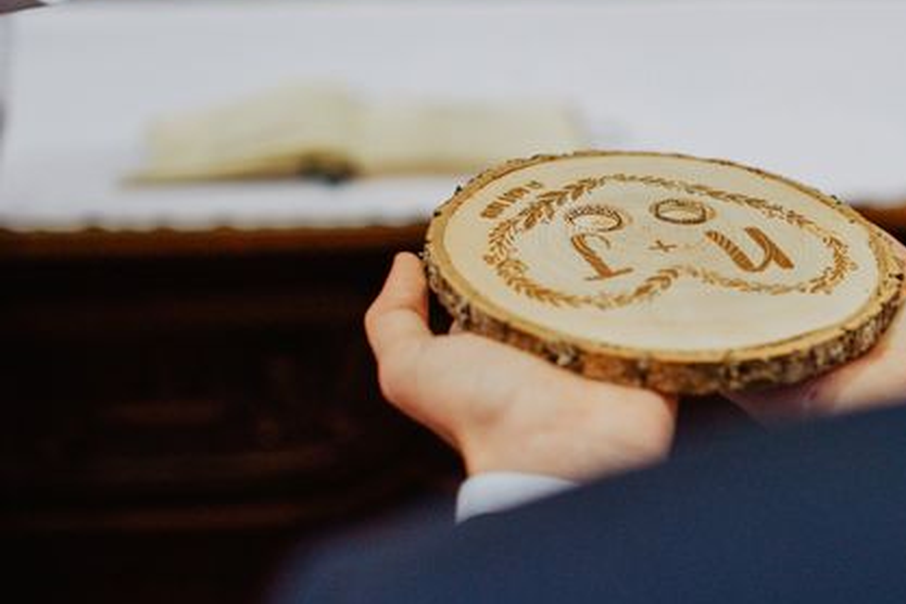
Query: From where the camera is, is the engraved wood slice located at [663, 270] the more distant one compared to the point at [174, 411]?
Result: No
Query: The engraved wood slice located at [663, 270] is how far from the open book located at [350, 137] (cm)?
Result: 73.6
Query: What distance separates the open book located at [350, 137] from the camera (cm)?
Result: 170.0
Query: Camera distance of the white shirt cuff located at [505, 492] (cm)?
Result: 92.5
